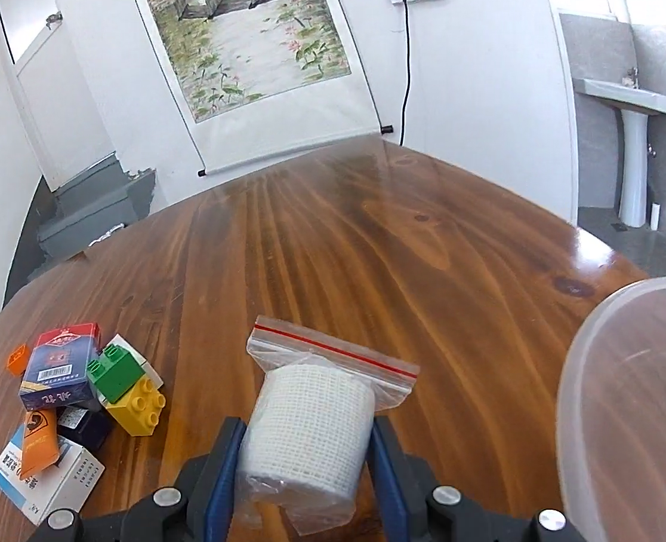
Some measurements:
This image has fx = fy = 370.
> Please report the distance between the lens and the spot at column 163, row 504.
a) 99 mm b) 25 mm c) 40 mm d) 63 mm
d)
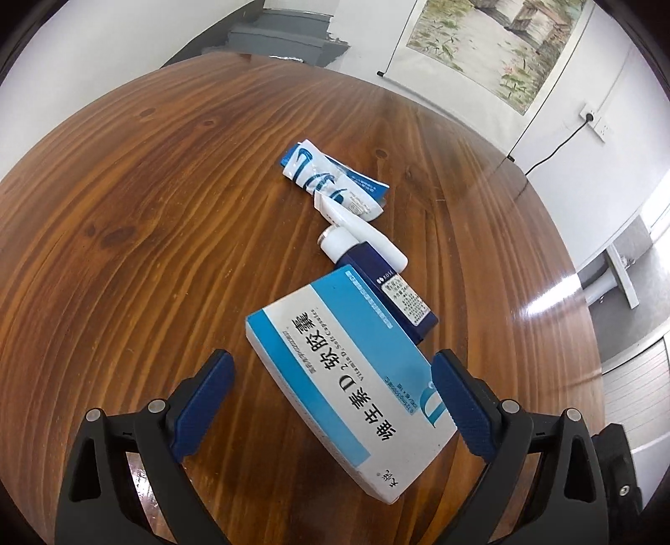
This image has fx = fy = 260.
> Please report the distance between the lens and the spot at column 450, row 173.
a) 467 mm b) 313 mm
b)
